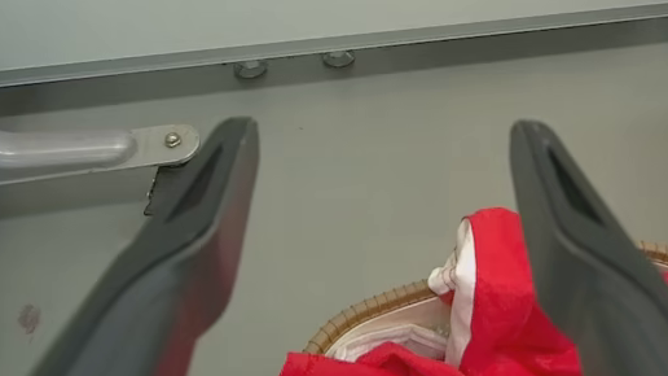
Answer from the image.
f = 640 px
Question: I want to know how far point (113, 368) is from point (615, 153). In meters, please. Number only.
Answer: 0.672

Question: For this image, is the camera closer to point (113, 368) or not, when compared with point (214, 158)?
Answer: Yep.

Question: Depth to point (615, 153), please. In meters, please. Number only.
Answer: 0.656

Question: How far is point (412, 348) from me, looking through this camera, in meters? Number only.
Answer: 0.418

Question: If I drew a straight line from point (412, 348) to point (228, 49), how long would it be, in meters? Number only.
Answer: 0.379

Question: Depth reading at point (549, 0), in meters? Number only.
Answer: 0.666

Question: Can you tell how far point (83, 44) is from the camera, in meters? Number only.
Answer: 0.624

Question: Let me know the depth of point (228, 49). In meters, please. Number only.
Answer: 0.657

